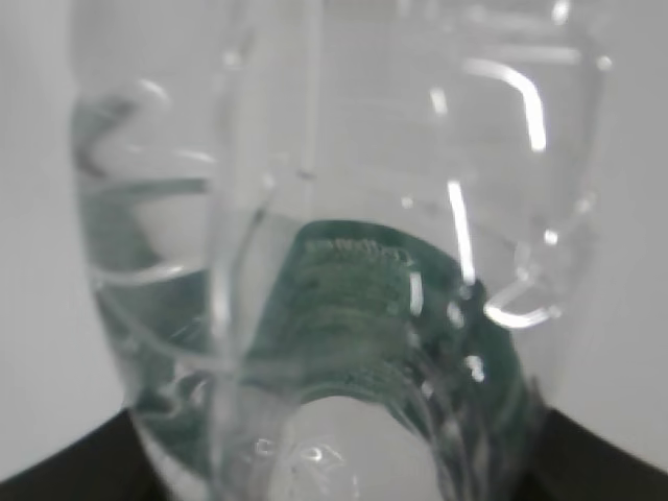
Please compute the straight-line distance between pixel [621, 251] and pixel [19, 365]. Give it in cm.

Pixel [621, 251] and pixel [19, 365] are 34.6 centimeters apart.

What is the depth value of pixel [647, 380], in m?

The depth of pixel [647, 380] is 0.284 meters.

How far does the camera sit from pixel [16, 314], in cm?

From the lens, pixel [16, 314] is about 28.2 centimeters away.

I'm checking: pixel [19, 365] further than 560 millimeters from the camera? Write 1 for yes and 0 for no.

0

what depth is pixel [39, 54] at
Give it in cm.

The depth of pixel [39, 54] is 28.6 centimeters.

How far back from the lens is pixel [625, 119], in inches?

Measured from the camera, pixel [625, 119] is 11.9 inches away.

